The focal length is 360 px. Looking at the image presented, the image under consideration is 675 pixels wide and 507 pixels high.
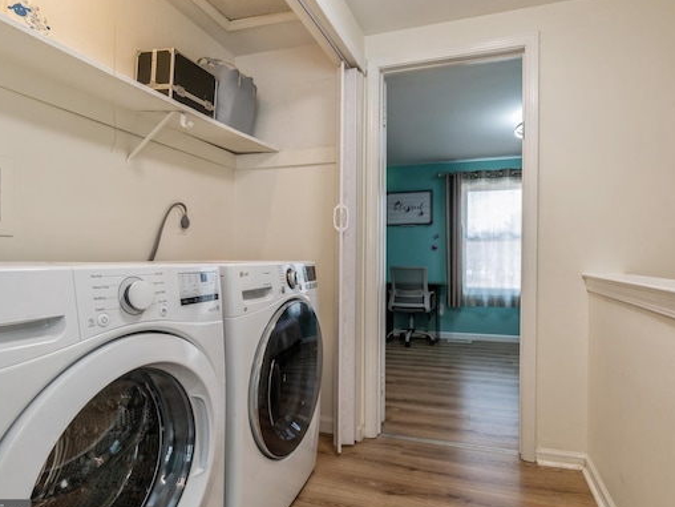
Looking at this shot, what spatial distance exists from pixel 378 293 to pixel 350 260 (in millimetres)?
277

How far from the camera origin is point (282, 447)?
133cm

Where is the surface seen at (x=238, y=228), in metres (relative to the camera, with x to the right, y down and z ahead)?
(-0.59, -0.15, 2.24)

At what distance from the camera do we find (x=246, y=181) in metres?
2.23

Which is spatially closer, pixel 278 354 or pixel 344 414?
pixel 278 354

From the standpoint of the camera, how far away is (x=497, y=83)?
8.14 ft

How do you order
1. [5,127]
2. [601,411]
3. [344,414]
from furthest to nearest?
1. [344,414]
2. [601,411]
3. [5,127]

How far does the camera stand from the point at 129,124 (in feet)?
5.21

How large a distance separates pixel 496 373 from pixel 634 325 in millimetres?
2132

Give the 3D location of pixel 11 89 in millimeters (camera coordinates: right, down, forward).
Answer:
(-1021, -517, 1219)

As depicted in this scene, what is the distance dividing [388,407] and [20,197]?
82.8 inches

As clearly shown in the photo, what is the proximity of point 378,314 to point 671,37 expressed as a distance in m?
1.89

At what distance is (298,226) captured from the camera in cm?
212

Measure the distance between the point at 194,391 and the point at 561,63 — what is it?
2.04 metres

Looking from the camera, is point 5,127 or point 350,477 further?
point 350,477

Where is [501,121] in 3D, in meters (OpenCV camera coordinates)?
(1.50, -1.20, 3.20)

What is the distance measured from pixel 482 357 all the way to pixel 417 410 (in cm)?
162

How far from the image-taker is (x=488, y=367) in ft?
10.7

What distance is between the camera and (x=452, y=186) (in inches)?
177

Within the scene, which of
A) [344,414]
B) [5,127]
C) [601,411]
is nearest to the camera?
[5,127]

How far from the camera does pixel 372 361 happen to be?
200cm

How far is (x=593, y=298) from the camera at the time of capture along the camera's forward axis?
5.16 feet

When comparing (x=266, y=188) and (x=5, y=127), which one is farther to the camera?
(x=266, y=188)
